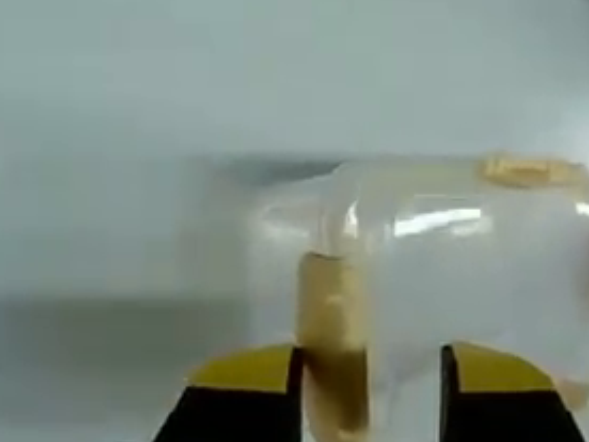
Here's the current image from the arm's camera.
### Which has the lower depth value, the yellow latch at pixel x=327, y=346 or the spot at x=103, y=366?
The yellow latch at pixel x=327, y=346.

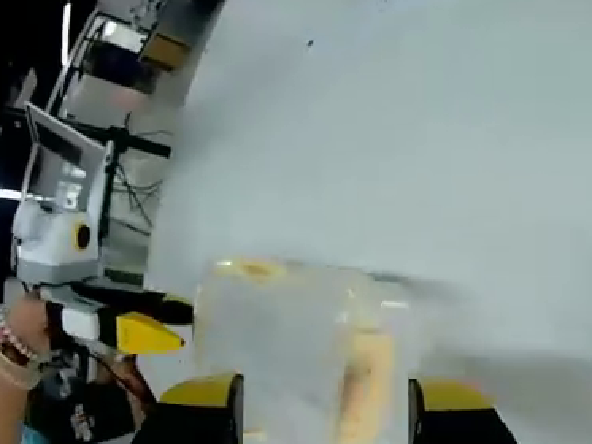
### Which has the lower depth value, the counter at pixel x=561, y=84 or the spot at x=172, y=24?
The counter at pixel x=561, y=84.

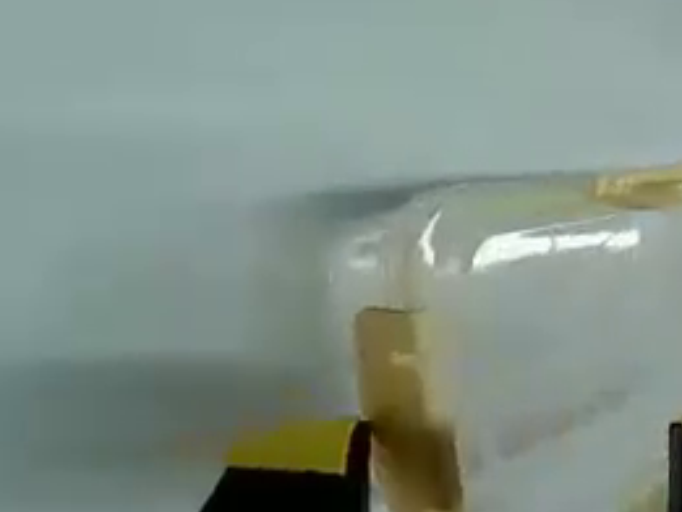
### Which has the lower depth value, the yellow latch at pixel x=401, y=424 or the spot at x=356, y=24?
The yellow latch at pixel x=401, y=424.

